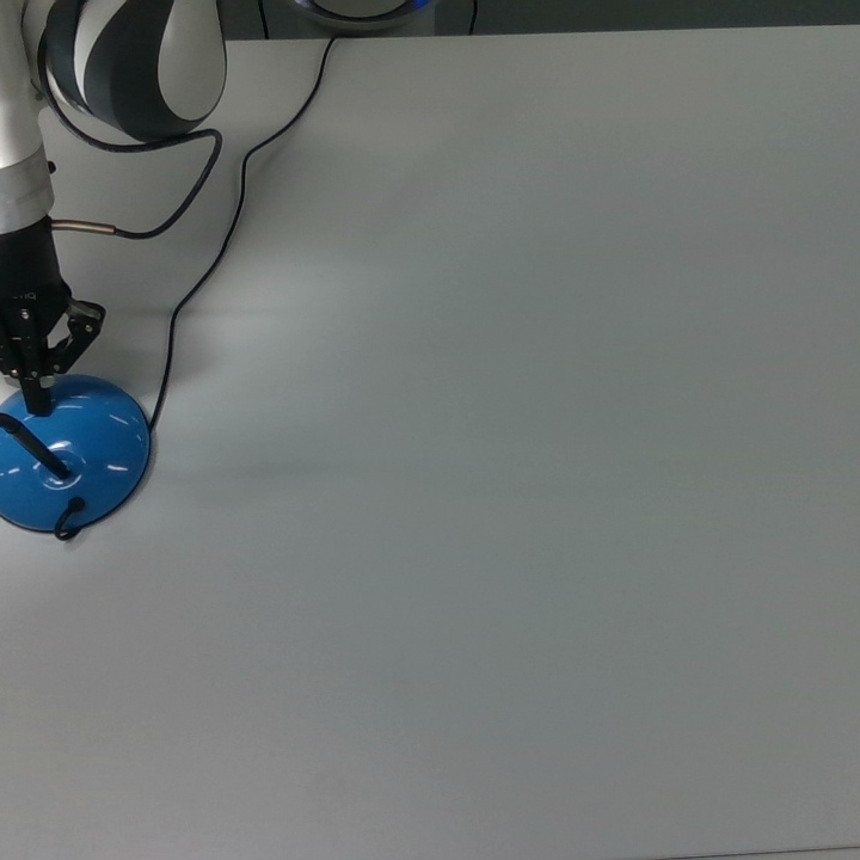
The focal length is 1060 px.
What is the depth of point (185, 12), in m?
0.669
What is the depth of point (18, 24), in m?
0.668
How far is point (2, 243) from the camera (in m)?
0.732
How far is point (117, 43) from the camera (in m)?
0.661
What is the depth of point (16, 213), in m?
0.713
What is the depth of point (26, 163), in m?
0.702
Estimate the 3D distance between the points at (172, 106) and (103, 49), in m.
0.052
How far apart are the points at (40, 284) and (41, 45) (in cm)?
16.5
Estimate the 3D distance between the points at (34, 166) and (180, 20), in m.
0.142
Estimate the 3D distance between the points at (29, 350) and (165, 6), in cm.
28.8
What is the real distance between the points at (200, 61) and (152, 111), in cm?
4.4
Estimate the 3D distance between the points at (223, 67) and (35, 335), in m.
0.250
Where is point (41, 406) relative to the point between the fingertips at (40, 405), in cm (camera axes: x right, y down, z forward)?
0.6, 0.1, -1.2
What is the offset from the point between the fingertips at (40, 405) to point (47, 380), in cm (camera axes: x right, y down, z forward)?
1.5, -1.9, -2.5
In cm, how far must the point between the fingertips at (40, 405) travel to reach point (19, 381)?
3.6
